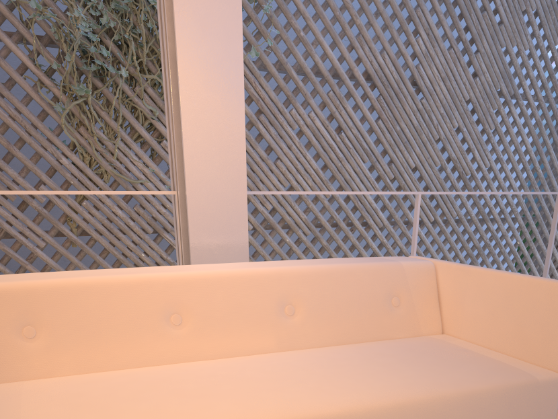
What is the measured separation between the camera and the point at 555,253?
14.7 feet

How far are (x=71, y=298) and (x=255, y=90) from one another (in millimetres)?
2413

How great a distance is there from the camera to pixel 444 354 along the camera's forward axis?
99 centimetres

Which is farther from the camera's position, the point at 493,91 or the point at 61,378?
the point at 493,91

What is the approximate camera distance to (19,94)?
4051 mm

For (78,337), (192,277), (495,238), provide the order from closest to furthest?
(78,337) → (192,277) → (495,238)

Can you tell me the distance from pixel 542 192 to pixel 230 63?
3.67ft

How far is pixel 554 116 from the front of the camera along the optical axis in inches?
171

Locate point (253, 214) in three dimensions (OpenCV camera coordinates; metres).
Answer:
(-0.14, 0.04, 3.30)

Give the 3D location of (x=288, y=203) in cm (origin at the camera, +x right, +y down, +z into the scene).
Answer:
(5, -2, 335)

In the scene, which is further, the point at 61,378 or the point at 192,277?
the point at 192,277

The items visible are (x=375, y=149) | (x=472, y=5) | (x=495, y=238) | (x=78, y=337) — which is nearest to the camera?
(x=78, y=337)

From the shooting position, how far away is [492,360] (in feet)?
3.13

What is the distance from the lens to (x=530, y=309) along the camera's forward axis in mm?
983

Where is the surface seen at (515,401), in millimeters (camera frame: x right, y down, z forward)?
(386, 292, 851)

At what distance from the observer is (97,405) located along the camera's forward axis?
2.39 feet

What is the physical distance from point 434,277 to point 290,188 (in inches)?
87.2

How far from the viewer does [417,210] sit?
1.77m

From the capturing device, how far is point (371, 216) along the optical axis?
3624mm

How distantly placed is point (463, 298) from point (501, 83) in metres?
3.22

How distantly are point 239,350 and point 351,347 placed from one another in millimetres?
214

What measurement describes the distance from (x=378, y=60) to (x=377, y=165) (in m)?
0.52

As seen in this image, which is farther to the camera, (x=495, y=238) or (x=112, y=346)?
(x=495, y=238)
